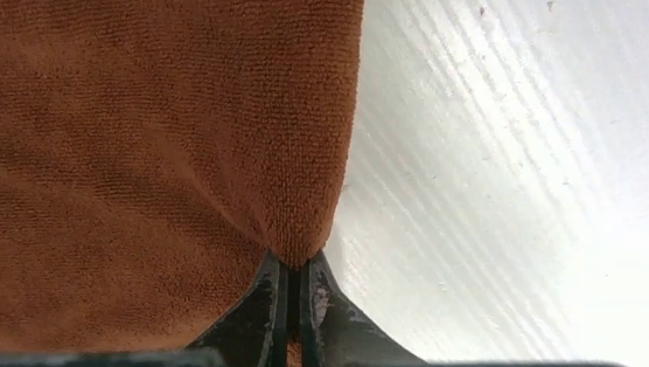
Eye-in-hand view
What's the depth of the rust-brown towel seen at (x=69, y=124) in this frame? Measure in cm.

15.3 centimeters

What is the depth value of the point at (x=28, y=199)? Measure in cm.

16.0 centimeters

In this image, is the point at (x=232, y=44) over 30 centimeters away from the camera? (yes/no)

No

Distance from camera: which is greater, the point at (x=302, y=69) or the point at (x=60, y=345)?

The point at (x=60, y=345)

Is distance camera to the point at (x=360, y=90) smaller than 11 centimeters? (yes/no)

No

Tell me the distance between the camera and the point at (x=403, y=83). Measure in cm.

16.1 centimeters

How far are the point at (x=403, y=83) and the point at (x=302, y=69) from each other? Measure in cm.

4.2 centimeters

